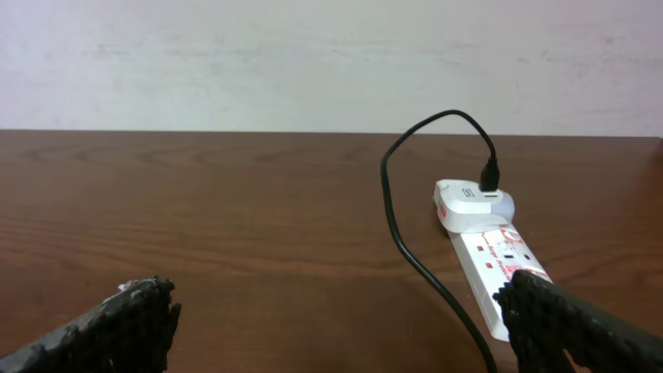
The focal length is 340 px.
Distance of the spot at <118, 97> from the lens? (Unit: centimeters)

Approximately 60.8 centimeters.

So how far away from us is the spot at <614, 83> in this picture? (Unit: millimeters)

Approximately 552 millimeters.

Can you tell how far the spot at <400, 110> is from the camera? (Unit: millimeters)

Approximately 595 millimeters.

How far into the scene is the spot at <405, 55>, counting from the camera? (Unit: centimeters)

Approximately 54.7 centimeters.

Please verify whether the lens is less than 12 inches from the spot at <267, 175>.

No.

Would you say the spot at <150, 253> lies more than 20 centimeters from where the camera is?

Yes.

